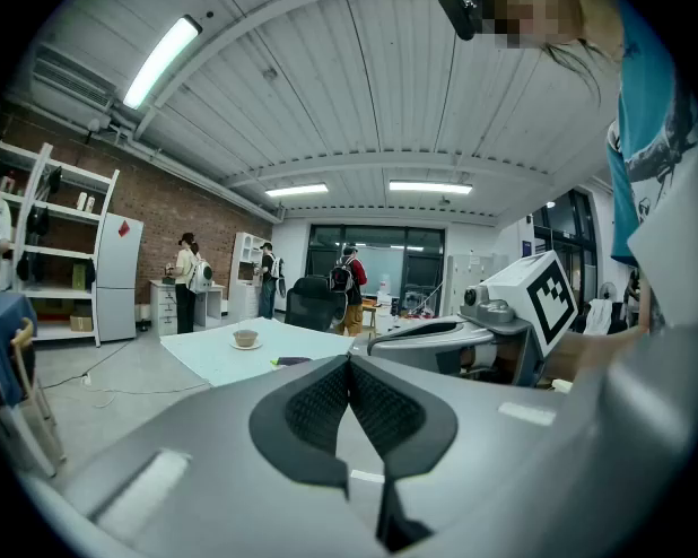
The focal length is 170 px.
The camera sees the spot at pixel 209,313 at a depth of 103 inches.
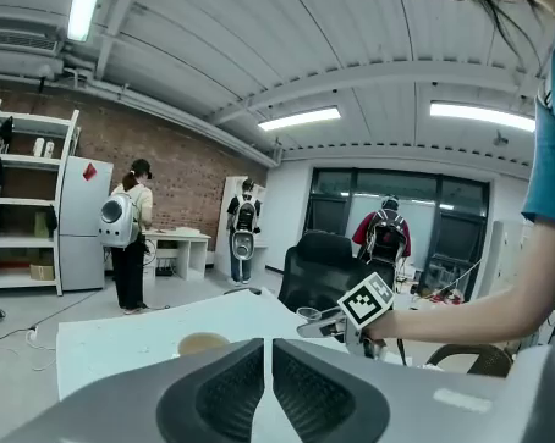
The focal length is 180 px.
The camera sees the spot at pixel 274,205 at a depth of 172 inches.
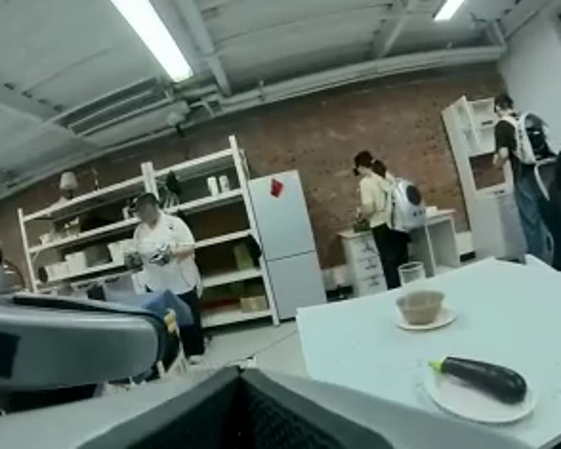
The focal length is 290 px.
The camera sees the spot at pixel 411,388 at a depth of 16 inches.
